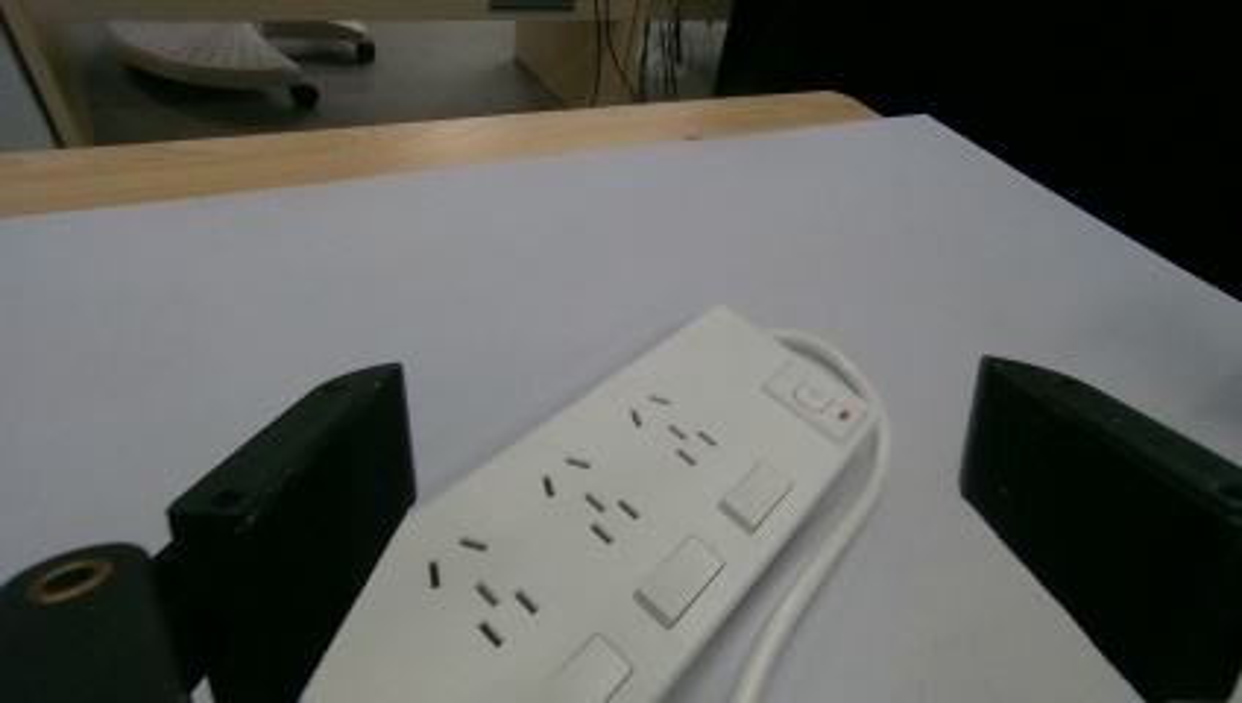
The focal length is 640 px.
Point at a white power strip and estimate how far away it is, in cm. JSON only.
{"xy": [563, 578], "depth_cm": 18.3}
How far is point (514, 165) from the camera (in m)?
0.393
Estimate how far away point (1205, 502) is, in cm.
6.1
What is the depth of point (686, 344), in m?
0.267
